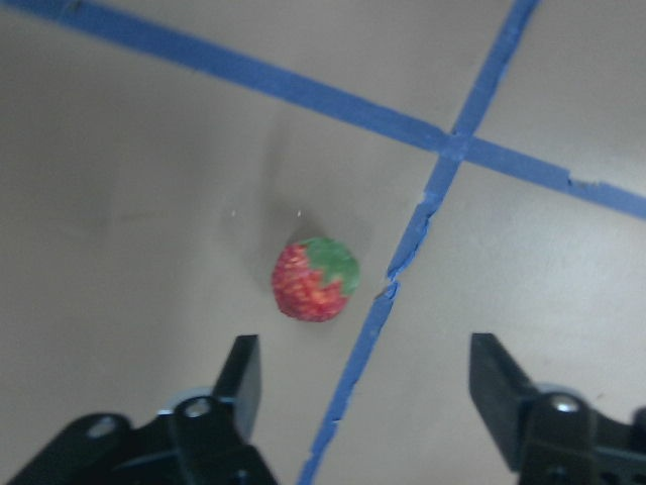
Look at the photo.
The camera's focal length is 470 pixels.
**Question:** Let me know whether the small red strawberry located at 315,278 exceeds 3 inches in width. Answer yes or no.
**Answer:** no

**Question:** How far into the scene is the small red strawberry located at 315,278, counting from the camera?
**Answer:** Roughly 7.2 inches from the viewpoint.

